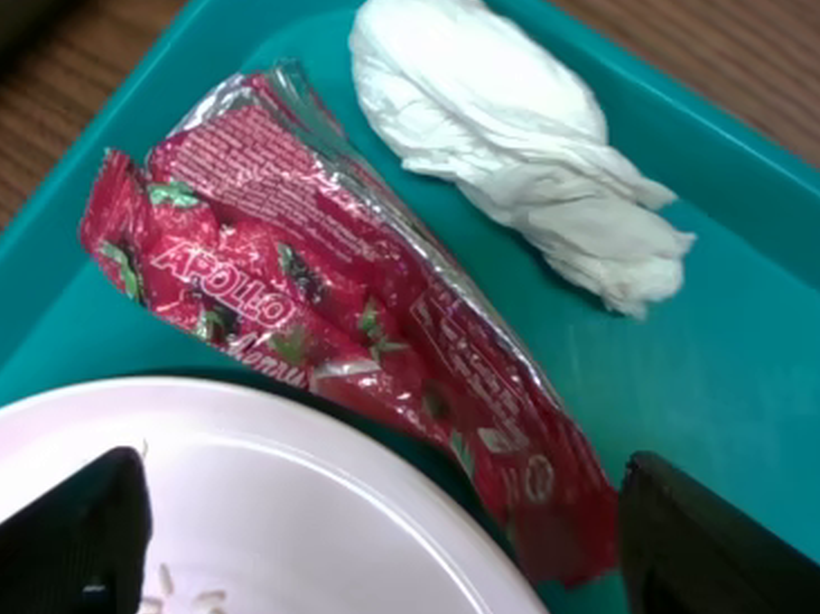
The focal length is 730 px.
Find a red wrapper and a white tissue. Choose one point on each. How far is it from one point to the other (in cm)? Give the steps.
Red wrapper: at (247, 234), depth ≈ 16.3 cm
White tissue: at (482, 110), depth ≈ 14.6 cm
Difference across the image ≈ 5.6 cm
Depth difference = 16.3 − 14.6 = 1.7 cm
Straight-line distance = √(difference across the image² + depth difference²) = √(5.6² + 1.7²) = 5.9 cm
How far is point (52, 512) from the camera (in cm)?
7.4
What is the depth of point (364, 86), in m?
0.159
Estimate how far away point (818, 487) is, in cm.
15.4
